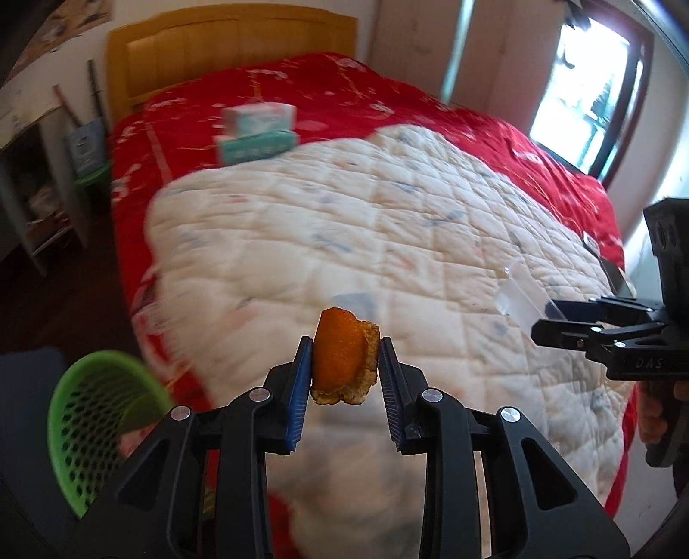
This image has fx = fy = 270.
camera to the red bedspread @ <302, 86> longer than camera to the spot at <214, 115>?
yep
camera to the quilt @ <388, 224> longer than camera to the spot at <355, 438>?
yep
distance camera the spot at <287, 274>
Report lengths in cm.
about 23.8 centimeters
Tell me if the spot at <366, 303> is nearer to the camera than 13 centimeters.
nope
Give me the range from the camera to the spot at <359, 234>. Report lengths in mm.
about 313 millimeters
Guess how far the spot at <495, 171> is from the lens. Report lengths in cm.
about 63.2 centimeters
